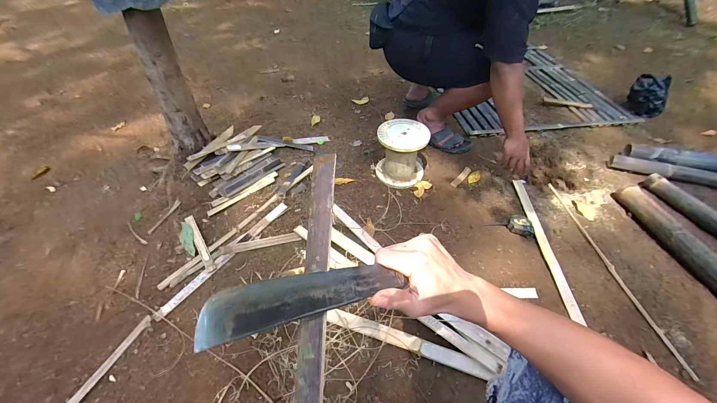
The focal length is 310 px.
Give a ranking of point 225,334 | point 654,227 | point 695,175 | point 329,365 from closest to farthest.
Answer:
point 225,334, point 329,365, point 654,227, point 695,175

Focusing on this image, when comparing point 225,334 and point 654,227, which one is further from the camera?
point 654,227

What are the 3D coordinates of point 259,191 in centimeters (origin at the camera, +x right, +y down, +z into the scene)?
(-36.0, -3.7, 112.8)

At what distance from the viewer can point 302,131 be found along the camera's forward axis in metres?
1.510

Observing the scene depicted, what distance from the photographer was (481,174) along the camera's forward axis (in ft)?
4.360

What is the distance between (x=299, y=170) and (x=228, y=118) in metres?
0.659

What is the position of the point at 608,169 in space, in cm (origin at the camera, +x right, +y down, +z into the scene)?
(112.9, -14.6, 139.2)

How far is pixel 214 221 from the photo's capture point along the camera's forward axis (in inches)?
41.61

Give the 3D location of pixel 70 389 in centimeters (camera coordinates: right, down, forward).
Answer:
(-71.5, 46.7, 76.6)

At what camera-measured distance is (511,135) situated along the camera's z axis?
1.124 metres

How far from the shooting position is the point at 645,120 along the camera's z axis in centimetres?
182.9

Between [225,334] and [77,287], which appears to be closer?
[225,334]

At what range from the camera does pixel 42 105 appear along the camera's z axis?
1926 millimetres

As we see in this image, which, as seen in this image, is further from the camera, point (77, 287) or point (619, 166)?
point (619, 166)

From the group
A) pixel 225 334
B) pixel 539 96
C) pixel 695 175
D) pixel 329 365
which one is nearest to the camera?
pixel 225 334

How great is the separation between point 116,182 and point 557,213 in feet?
5.704

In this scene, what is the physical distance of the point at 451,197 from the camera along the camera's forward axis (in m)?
1.212

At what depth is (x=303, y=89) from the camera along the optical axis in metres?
1.957

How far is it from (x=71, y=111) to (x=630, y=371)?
262.9 cm

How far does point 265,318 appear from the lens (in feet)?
0.742

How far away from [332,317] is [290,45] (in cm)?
244.5

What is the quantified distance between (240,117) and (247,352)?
3.871 ft

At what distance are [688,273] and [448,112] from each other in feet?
3.221
